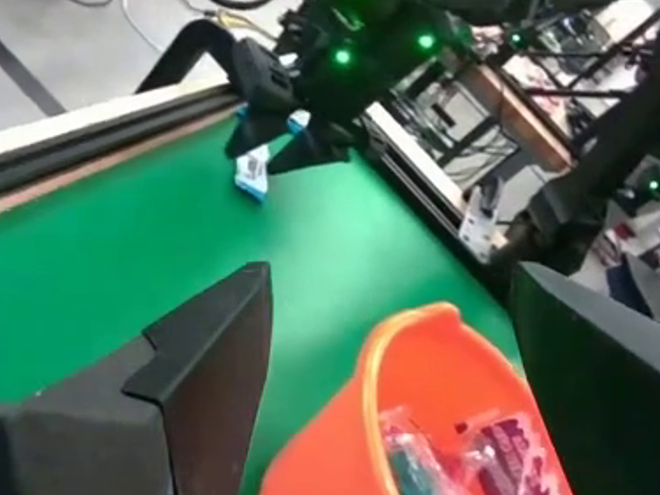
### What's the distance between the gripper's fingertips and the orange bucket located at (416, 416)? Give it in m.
0.275 m.

